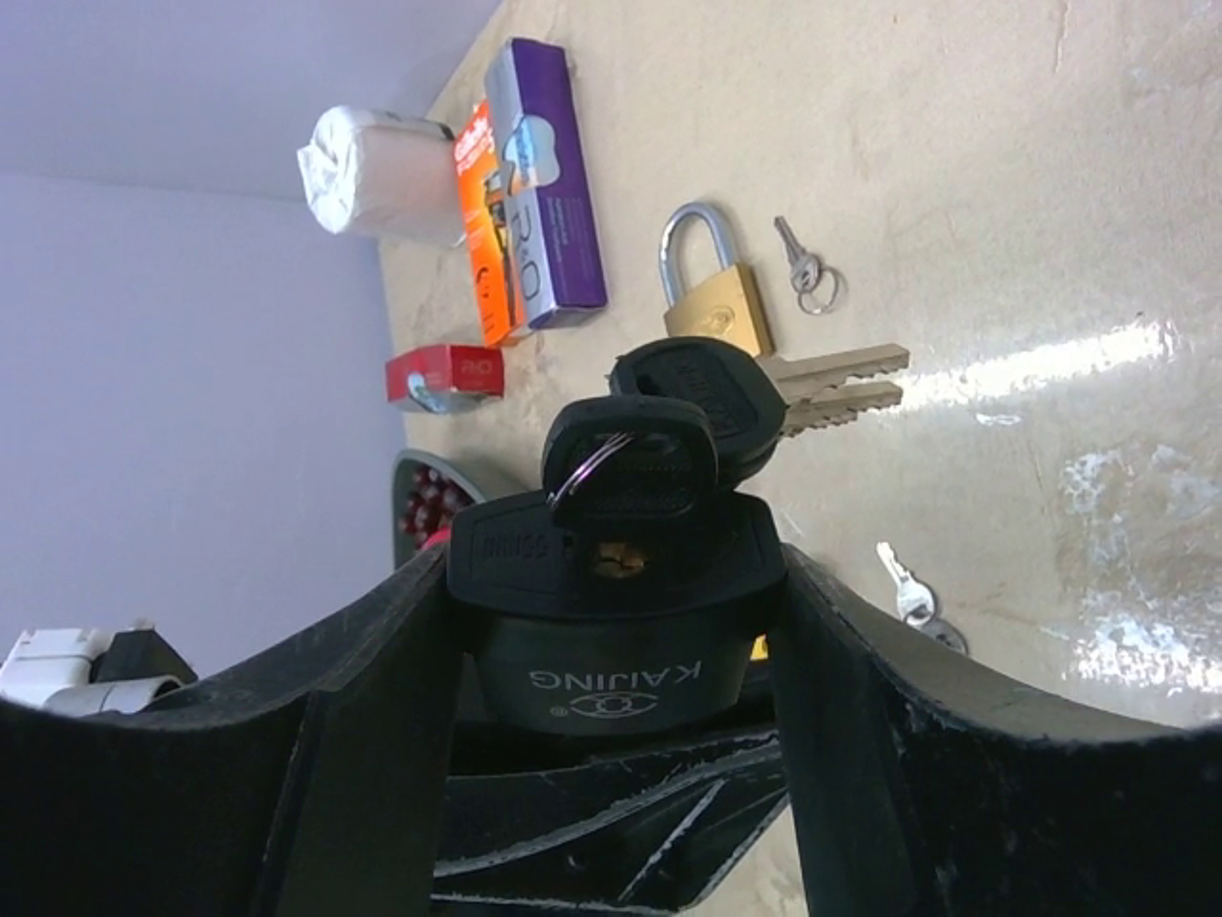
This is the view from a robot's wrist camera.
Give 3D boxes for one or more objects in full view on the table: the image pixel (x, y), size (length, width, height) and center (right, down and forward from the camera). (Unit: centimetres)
brass padlock: [726, 306]; [8.6, 5.8, 1.8]; [5.7, -9.1, 40.4] cm

